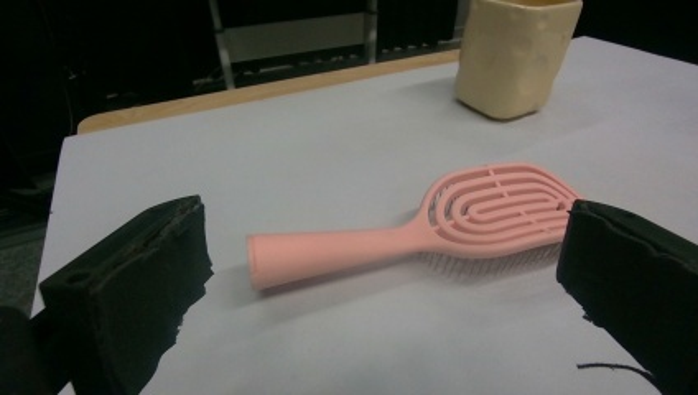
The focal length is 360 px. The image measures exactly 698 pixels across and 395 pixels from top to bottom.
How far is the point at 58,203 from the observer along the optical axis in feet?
0.881

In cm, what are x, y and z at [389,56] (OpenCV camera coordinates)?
(26.0, -87.0, 220.1)

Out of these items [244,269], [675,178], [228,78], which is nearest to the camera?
[244,269]

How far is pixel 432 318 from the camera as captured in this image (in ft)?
0.639

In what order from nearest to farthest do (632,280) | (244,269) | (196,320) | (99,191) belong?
(632,280)
(196,320)
(244,269)
(99,191)

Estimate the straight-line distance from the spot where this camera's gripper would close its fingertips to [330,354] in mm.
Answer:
99

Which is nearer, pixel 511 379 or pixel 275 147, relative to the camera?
pixel 511 379

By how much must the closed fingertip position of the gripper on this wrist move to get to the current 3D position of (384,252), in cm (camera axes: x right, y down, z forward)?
(1.0, 2.5, 9.0)

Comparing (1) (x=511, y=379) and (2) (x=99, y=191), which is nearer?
(1) (x=511, y=379)

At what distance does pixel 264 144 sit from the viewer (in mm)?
338

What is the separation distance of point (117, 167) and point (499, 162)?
13.18 inches

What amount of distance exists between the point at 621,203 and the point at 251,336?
0.935ft

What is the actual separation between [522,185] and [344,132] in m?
0.180

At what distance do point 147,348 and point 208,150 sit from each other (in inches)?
11.33

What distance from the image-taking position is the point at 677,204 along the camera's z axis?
0.272m

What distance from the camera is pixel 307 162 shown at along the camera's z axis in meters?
0.313

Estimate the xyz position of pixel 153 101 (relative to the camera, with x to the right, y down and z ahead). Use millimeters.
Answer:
(-895, -445, 1640)

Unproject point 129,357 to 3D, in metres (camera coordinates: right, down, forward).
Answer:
(-0.038, 0.028, 0.061)

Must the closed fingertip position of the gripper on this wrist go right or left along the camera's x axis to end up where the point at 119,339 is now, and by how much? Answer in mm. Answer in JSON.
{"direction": "left", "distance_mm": 49}

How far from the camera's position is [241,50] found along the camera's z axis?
5.284 ft

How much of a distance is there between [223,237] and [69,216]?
0.119 metres

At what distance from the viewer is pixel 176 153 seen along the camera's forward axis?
323mm

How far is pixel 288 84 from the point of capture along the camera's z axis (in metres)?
0.503

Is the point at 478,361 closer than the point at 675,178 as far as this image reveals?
Yes

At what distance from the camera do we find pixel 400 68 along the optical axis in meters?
0.549

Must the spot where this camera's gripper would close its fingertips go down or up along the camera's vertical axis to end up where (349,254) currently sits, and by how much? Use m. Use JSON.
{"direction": "down", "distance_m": 0.024}

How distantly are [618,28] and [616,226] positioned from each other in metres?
1.285
